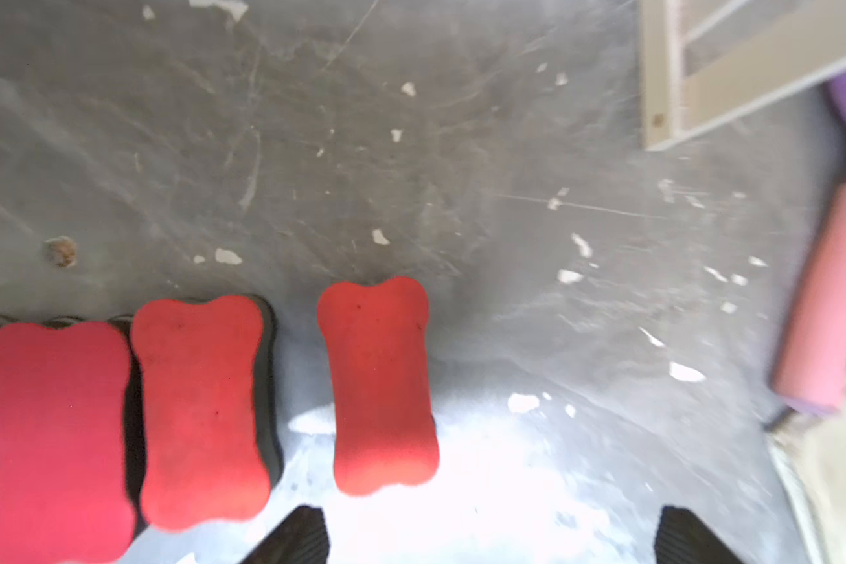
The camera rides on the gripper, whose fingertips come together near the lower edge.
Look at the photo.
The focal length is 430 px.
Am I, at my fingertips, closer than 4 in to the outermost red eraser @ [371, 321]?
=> Yes.
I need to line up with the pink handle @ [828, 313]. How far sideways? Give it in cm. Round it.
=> About 16 cm right.
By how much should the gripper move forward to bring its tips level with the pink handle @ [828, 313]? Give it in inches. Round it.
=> About 4 in, forward only.
